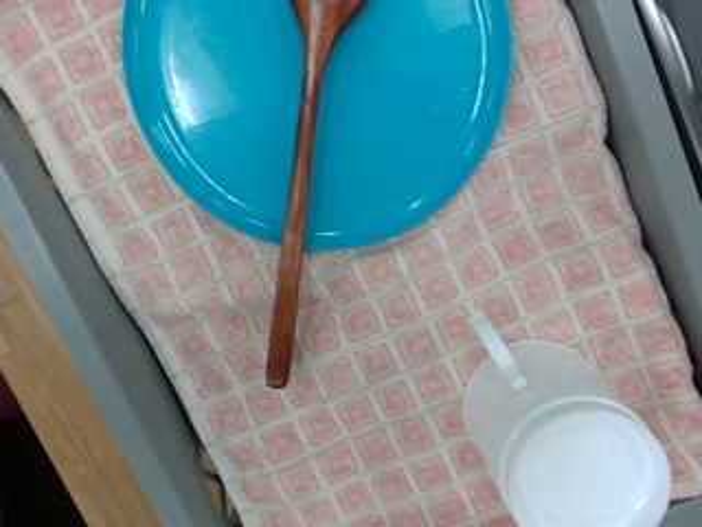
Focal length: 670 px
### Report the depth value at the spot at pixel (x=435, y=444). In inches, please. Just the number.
13.8

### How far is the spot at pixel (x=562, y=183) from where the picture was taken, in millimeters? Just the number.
330

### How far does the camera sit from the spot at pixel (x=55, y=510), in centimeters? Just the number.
118.6

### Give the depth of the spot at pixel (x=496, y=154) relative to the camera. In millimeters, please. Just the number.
318

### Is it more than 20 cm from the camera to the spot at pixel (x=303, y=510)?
Yes

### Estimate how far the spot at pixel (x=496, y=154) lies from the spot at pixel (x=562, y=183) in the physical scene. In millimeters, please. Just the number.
38

